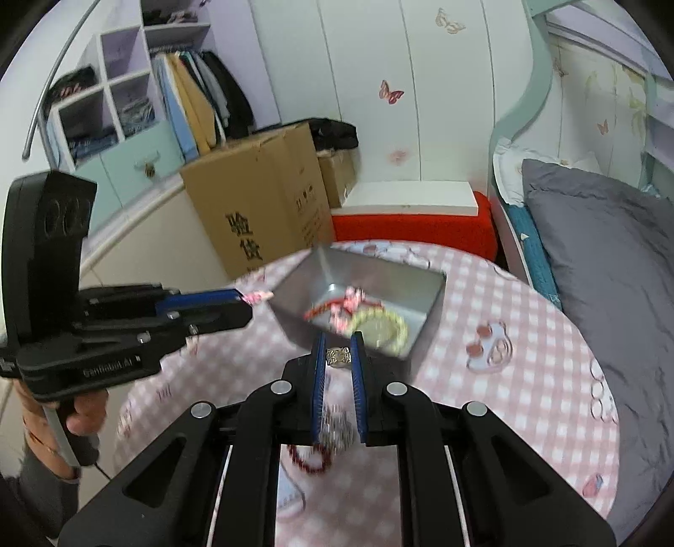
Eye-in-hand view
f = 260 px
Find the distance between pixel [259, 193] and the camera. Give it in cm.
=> 79.2 centimeters.
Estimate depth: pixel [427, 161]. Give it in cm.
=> 121.0 centimeters.
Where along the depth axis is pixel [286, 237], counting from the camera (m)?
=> 0.898 meters.
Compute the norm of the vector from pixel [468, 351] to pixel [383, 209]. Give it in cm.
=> 99.8 centimeters.
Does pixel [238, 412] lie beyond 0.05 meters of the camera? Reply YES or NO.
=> YES.
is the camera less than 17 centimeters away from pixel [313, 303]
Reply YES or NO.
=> NO.
